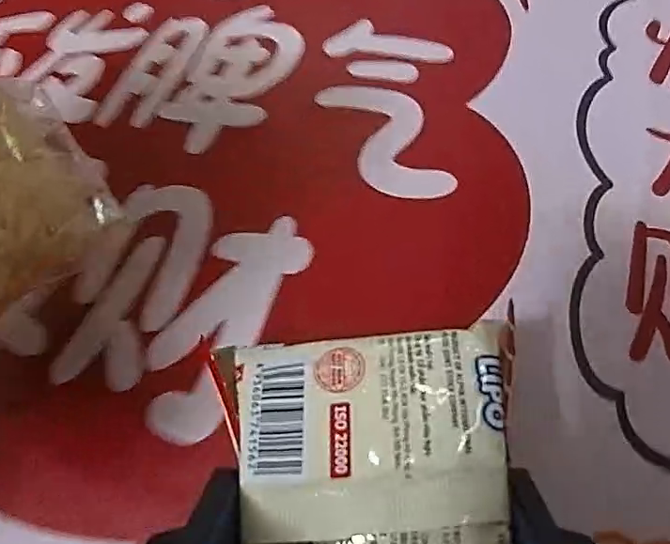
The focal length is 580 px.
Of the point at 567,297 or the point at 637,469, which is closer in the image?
the point at 637,469

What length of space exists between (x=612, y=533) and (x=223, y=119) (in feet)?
0.59

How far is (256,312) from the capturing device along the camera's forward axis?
6.30 inches

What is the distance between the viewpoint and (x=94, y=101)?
0.21 metres

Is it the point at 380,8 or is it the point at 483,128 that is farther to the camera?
the point at 380,8

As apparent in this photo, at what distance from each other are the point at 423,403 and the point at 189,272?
91 millimetres

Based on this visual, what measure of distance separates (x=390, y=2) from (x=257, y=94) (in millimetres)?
72

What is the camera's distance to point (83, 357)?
0.16 meters

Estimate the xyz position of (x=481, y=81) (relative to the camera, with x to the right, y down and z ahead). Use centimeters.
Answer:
(5.1, -6.9, 19.4)

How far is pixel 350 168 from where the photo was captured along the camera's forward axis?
0.18m

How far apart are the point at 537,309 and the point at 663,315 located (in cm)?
3.9

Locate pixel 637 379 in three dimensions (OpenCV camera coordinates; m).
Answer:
(0.082, 0.028, 0.138)

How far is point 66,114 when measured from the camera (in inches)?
8.36

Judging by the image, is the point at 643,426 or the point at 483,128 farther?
the point at 483,128

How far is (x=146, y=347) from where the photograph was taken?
159 millimetres

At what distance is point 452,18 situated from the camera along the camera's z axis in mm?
212

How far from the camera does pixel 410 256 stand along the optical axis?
0.16 meters

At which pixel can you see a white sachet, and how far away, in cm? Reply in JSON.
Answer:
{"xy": [382, 436], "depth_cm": 10.3}
